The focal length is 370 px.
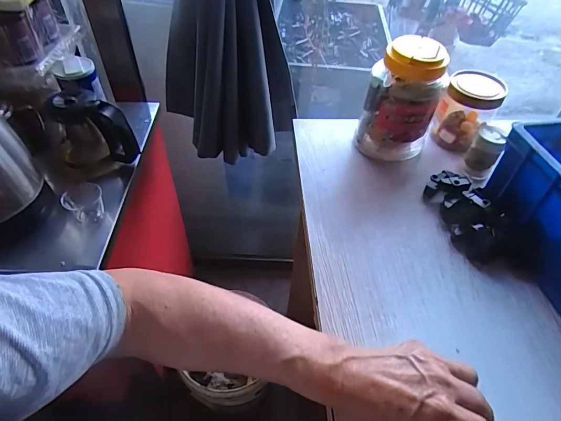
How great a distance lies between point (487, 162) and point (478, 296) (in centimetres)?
22.5

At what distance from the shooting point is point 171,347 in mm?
347

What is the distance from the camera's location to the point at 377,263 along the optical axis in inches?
18.83

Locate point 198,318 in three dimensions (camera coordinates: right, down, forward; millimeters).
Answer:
(-76, 101, 348)

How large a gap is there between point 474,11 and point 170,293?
1.733 metres

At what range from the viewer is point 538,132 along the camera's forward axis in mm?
488

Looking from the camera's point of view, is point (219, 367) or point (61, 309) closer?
point (61, 309)

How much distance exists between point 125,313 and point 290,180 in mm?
943

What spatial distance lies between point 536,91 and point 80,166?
8.278 feet

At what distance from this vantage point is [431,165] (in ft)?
2.018

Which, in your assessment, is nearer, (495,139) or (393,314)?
(393,314)

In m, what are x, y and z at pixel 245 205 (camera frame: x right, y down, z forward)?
(-0.127, -0.018, 1.367)

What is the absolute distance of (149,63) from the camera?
0.879 metres

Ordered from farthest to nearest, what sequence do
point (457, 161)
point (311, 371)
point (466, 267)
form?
point (457, 161)
point (466, 267)
point (311, 371)

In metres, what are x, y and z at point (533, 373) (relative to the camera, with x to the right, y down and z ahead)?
(0.264, 0.170, 0.389)

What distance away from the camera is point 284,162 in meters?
1.190

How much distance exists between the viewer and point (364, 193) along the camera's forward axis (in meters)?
0.572

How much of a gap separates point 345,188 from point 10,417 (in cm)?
46.5

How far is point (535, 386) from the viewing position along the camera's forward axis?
38.1 cm

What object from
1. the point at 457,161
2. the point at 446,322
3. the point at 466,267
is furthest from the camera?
the point at 457,161

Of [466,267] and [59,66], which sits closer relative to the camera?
[466,267]

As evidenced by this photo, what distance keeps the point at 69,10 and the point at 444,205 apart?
2.551 ft

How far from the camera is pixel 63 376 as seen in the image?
291mm
